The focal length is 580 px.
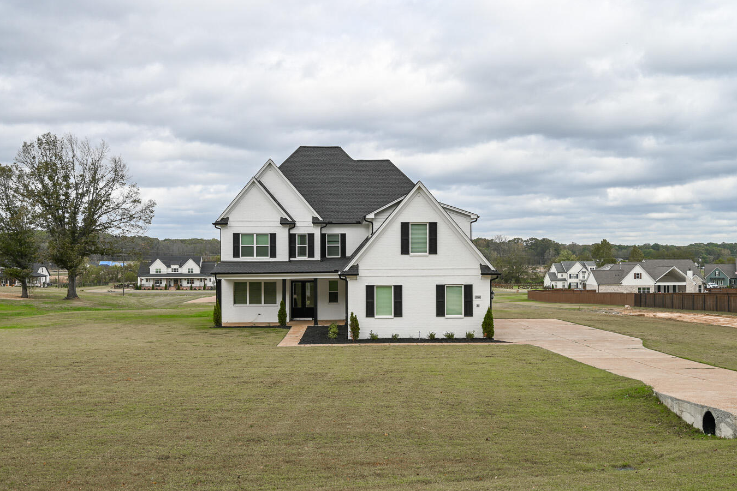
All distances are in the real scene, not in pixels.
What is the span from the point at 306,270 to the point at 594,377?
54.6 ft

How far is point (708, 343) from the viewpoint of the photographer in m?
25.1

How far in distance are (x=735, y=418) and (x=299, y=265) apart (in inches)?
909

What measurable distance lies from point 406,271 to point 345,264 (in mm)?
5297

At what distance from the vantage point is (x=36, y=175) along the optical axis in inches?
2060

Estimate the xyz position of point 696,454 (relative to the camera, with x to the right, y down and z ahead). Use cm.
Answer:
(534, 341, 921)

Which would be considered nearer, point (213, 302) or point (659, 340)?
point (659, 340)

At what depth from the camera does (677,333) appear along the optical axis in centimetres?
2939

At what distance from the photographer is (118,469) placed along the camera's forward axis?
29.9ft

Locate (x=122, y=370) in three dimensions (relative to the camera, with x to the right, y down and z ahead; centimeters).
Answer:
(-753, 384, 1758)

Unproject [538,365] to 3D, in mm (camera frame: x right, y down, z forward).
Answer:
(5497, 3911, 18540)

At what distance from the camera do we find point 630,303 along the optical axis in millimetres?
55502

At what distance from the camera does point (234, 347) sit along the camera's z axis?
74.6 ft

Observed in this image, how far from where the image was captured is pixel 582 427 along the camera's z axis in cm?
1160

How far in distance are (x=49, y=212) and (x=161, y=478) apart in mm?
50799

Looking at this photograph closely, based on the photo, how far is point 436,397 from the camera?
14051 mm

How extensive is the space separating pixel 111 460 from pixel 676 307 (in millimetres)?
49893

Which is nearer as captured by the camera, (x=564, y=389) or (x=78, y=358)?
(x=564, y=389)

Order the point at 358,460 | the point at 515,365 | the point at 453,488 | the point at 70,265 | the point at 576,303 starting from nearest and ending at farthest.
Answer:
the point at 453,488
the point at 358,460
the point at 515,365
the point at 70,265
the point at 576,303

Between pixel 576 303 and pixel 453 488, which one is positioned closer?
pixel 453 488

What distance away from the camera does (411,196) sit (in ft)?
85.8

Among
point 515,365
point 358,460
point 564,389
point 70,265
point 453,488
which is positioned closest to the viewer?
point 453,488

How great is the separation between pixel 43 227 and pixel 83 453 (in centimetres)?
4953
